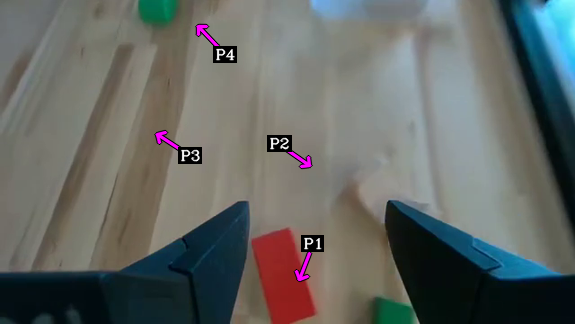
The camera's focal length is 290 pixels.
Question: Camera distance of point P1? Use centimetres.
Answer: 20.1 cm

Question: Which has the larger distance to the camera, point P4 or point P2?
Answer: point P4

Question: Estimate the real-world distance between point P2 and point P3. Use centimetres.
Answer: 14.2 cm

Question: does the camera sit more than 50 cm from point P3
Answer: no

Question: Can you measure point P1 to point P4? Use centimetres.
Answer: 28.2 cm

